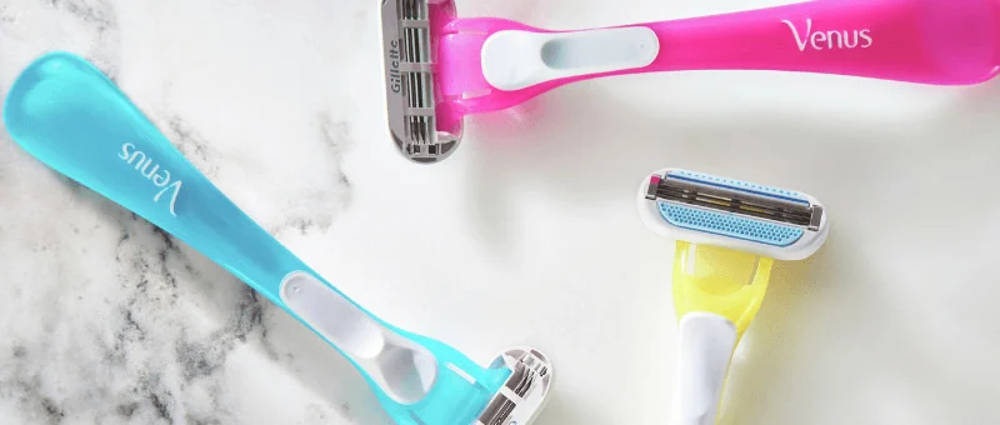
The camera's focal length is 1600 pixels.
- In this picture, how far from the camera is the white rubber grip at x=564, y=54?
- About 14.0 in.
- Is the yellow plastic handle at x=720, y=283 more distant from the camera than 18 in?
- No.
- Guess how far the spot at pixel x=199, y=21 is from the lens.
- About 15.4 in.
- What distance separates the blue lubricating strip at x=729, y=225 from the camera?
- About 14.1 in.
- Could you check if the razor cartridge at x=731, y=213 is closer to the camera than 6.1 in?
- No.
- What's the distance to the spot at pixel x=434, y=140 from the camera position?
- About 14.8 in.
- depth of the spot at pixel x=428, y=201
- About 15.3 in.
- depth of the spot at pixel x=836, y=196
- About 14.7 in.
